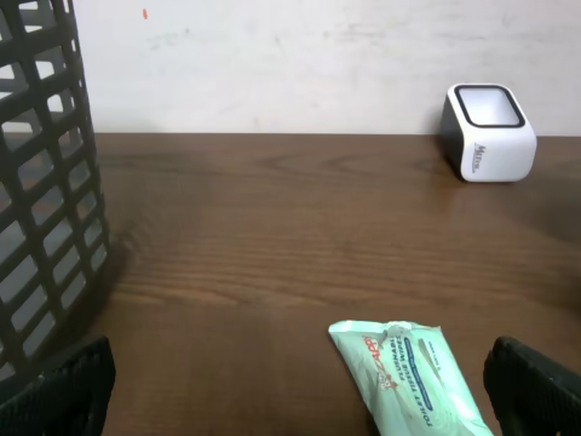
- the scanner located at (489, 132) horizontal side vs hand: Right.
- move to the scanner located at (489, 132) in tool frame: 22.0 cm right, 3.6 cm down and 37.6 cm forward.
